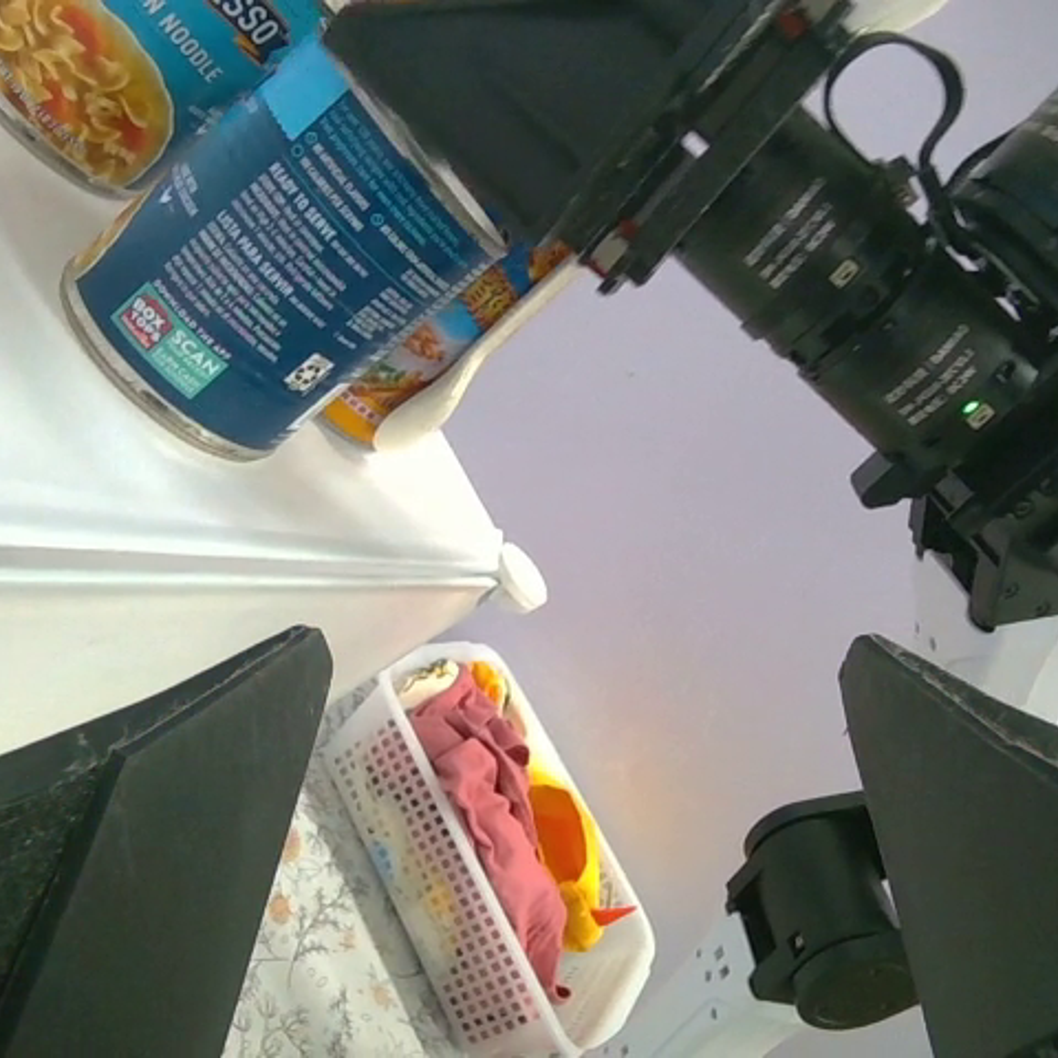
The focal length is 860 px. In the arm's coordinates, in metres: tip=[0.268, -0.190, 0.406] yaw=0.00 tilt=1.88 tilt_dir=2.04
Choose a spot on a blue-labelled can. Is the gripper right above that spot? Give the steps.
Blue-labelled can: at (305, 236)
Where the gripper would land: (223, 873)
Offset right in the image ≈ -0.102 m (as if seen from straight overhead; perspective puts the point's pixel right of the landing spot)
Offset up in the image ≈ 0.121 m
Image right, in the arm's axes = (cos(yaw), sin(yaw)) = (cos(0.00), sin(0.00)) = (1.000, 0.000)
Image up, in the arm's axes = (-sin(yaw), cos(yaw)) = (0.000, 1.000)
Move = offset right × image right + offset up × image up = -0.102 × (1.000, 0.000) + 0.121 × (0.000, 1.000) = (-0.102, 0.121) m
New position = tip + move = (0.268, -0.190) + (-0.102, 0.121) = (0.166, -0.069) m
Length of the move = √((-0.102)² + 0.121²) = 0.158 m
Lined up (within 0.02 m)? 0.158 ≥ 0.02, so no
